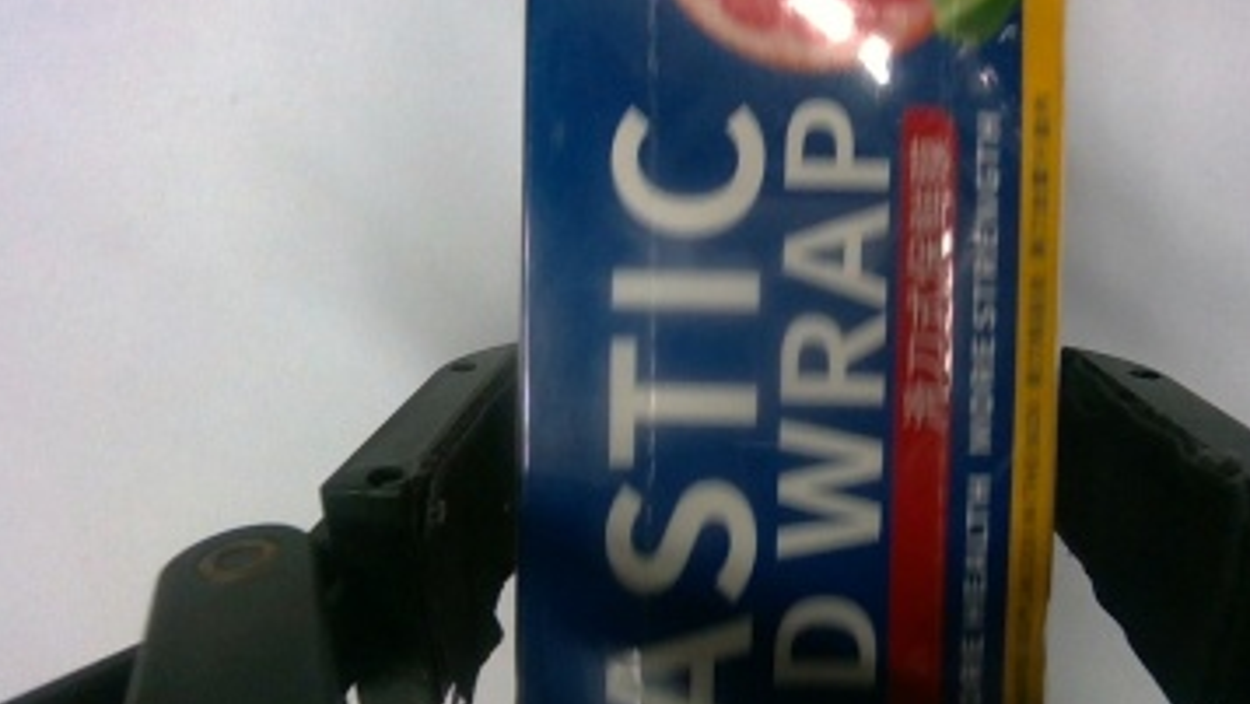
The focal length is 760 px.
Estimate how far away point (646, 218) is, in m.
0.069
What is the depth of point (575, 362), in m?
0.066
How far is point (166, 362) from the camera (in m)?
0.121
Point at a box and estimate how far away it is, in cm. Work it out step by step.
Position in the image: (793, 124)
Edge pixels: (522, 356), (1055, 364)
Apparent size = √((1055 − 522)² + (364 − 356)²) = 533 px
True size ≈ 4.9 cm
Distance from the camera = focal length × true size / apparent size = 760 × 4.9 / 533 = 7.0 cm
